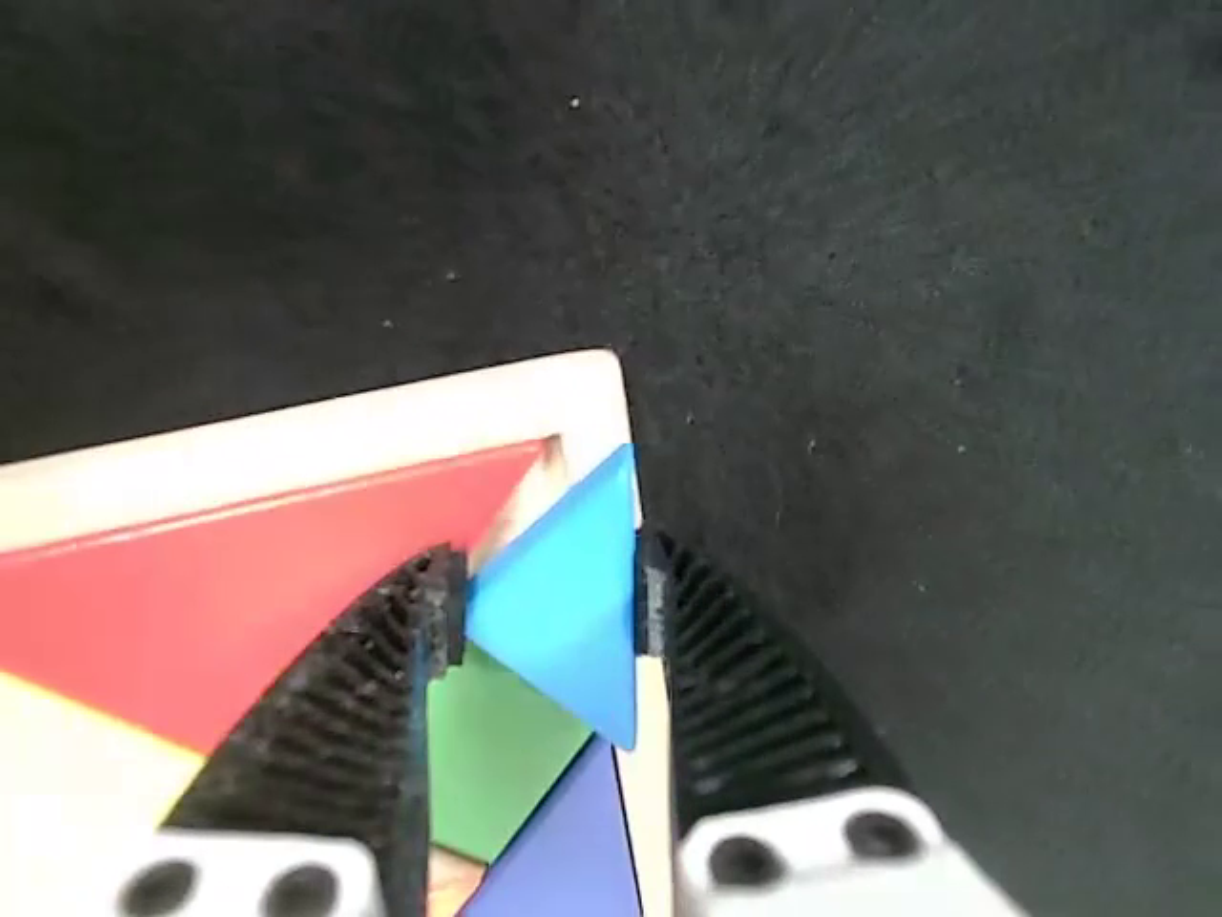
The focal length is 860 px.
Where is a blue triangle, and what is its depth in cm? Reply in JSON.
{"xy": [566, 597], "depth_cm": 12.7}
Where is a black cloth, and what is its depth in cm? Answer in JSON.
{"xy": [917, 230], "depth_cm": 14.6}
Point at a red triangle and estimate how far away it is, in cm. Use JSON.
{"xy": [230, 574], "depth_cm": 13.3}
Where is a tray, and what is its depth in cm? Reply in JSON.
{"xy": [287, 436], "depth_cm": 12.8}
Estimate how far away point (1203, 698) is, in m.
0.200
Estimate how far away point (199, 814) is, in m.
0.081
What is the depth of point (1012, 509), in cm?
16.9
